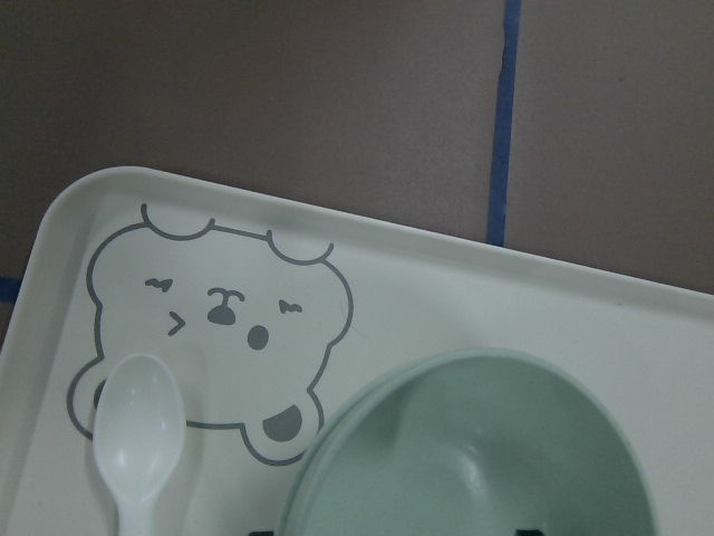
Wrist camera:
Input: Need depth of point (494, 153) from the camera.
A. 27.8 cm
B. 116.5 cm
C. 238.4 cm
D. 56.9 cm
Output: A
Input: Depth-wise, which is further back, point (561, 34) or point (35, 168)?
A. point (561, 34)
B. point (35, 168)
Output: A
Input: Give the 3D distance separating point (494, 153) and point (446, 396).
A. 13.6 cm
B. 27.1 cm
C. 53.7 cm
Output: A
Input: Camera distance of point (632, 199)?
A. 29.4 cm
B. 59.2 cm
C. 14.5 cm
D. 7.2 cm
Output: A
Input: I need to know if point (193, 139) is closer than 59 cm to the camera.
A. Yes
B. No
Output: A
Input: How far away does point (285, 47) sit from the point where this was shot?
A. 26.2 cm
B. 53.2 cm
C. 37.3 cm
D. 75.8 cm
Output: A
